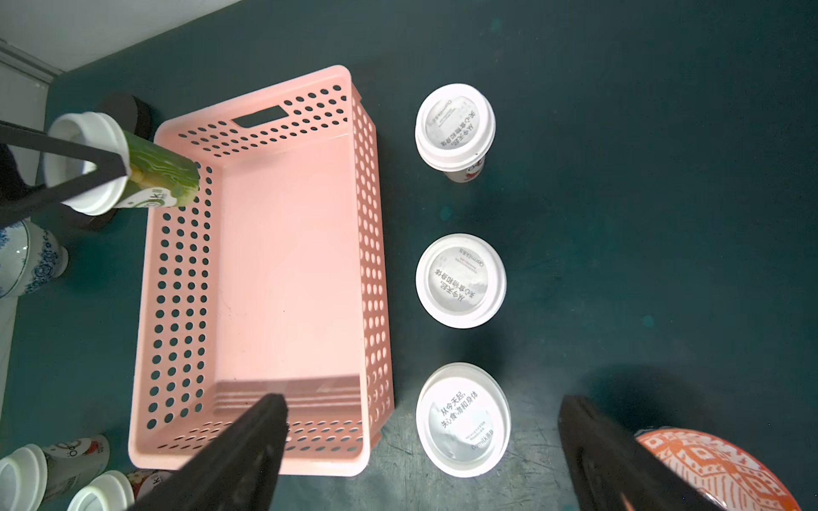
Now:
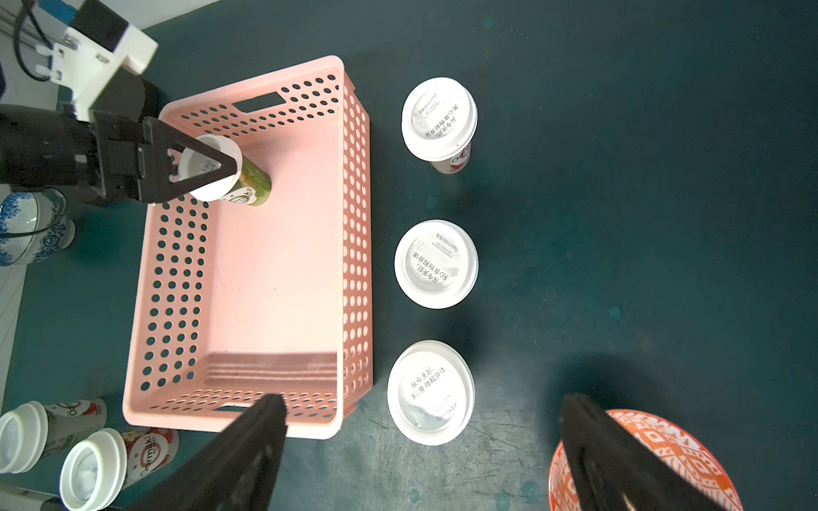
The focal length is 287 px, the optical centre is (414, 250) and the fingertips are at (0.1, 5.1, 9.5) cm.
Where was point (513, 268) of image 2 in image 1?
[537, 279]
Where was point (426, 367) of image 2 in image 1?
[457, 392]
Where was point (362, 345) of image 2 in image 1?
[382, 368]
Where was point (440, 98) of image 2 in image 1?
[455, 105]
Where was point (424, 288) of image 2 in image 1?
[449, 307]
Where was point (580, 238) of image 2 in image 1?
[606, 244]
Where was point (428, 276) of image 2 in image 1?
[453, 293]
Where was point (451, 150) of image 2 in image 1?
[470, 159]
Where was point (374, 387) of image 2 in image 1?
[395, 411]
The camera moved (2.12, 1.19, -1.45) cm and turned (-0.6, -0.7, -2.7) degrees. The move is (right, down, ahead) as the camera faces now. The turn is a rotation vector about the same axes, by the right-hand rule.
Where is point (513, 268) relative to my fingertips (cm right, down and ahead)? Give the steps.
In image 1: (537, 279)
Lens distortion: small
Corrected for the turn = (537, 279) rotated by (0.6, 0.7, 2.7) degrees = (540, 282)
Parallax in x = 540 - 513 = 27 px
Pixels from centre = 540 - 414 = 126 px
Depth = (focal length · move right - pixels from centre · move ahead) / parallax = (287 · 2.12 - 126 · (-1.45)) / 27 = (608.44 - (-182.7)) / 27 = 791.14 / 27 = 29.3 cm
Right of the camera = (x - centre x) · depth / focal length = (513 - 414) · 29.3 / 287 = 10.1 cm
Down from the camera = (y - centre y) · depth / focal length = (268 - 250) · 29.3 / 287 = 1.8 cm
Offset = (right, down, depth) - fingertips = (10.1, 1.8, 29.3) - (0.1, 5.1, 9.5) = (10.0, -3.3, 19.8) cm
Between the fingers? no
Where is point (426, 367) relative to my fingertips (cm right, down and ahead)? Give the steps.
In image 1: (457, 392)
Lens distortion: small
Corrected for the turn = (457, 392) rotated by (0.6, 0.7, 2.7) degrees = (454, 390)
Parallax in x = 454 - 426 = 28 px
Pixels from centre = 454 - 414 = 40 px
Depth = (focal length · move right - pixels from centre · move ahead) / parallax = (287 · 2.12 - 40 · (-1.45)) / 28 = (608.44 - (-58)) / 28 = 666.44 / 28 = 23.8 cm
Right of the camera ≈ 1.0 cm
Down from the camera ≈ 9.0 cm
Offset = (right, down, depth) - fingertips = (1.0, 9.0, 23.8) - (0.1, 5.1, 9.5) = (0.9, 3.9, 14.3) cm
Between the fingers? no
